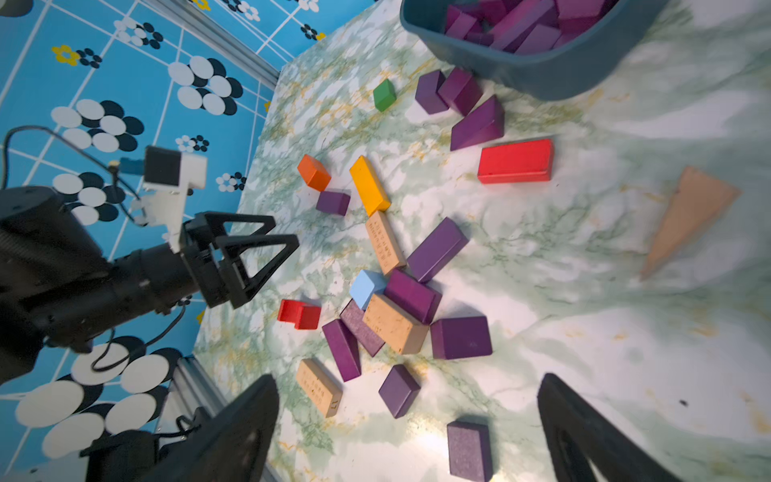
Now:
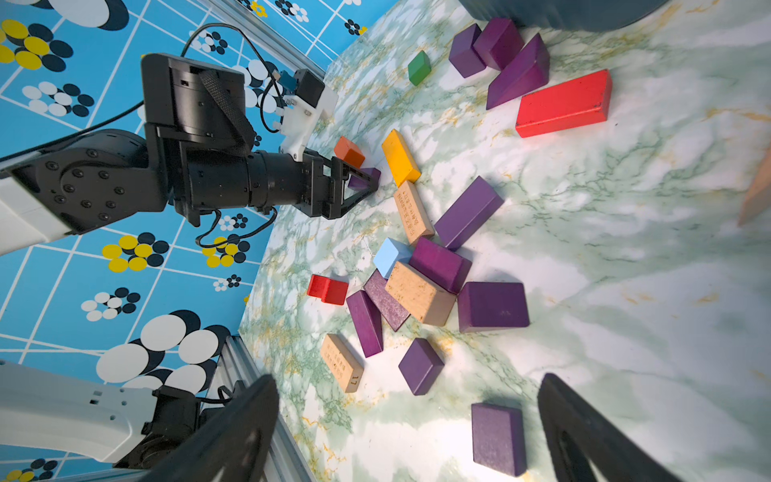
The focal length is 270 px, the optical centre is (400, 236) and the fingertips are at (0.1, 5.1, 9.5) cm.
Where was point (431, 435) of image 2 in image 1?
[411, 452]
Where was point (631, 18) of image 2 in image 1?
[567, 95]
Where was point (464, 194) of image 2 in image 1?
[433, 233]
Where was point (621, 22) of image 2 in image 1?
[559, 97]
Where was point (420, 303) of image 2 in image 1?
[398, 336]
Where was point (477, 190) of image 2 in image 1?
[445, 232]
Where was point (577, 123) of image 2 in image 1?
[527, 179]
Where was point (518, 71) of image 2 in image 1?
[478, 125]
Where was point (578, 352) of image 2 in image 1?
[530, 376]
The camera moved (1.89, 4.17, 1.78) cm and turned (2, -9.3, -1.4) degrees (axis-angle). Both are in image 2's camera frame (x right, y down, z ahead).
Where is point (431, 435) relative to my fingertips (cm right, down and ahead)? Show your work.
Match in image 1: (411, 452)
Lens distortion: small, but non-square pixels can throw off triangulation
Depth ≈ 20.9 cm
Right of the camera ≈ 2.4 cm
Down from the camera ≈ 14.4 cm
Offset = (right, down, depth) - fingertips = (2.4, 14.4, 20.9) - (0.1, 5.1, 9.5) = (2.3, 9.3, 11.4) cm
Would the fingertips close on that exact spot? no
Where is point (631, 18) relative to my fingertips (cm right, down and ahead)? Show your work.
Match in image 1: (567, 95)
Lens distortion: small
With the camera's turn undone = (567, 95) rotated by (-2, 9.3, 1.4) degrees = (635, 95)
Parallax in y = 95 - 18 = 77 px
Pixels from centre = 95 - 236 = -141 px
Depth = (focal length × move down - pixels from centre × move ahead) / parallax = (270 × 4.17 - (-141) × 1.78) / 77 = (1125.9 - (-250.98)) / 77 = 1376.88 / 77 = 17.9 cm
Right of the camera ≈ 15.3 cm
Down from the camera ≈ -13.5 cm
Offset = (right, down, depth) - fingertips = (15.3, -13.5, 17.9) - (0.1, 5.1, 9.5) = (15.2, -18.6, 8.4) cm
Would the fingertips close on that exact spot? no
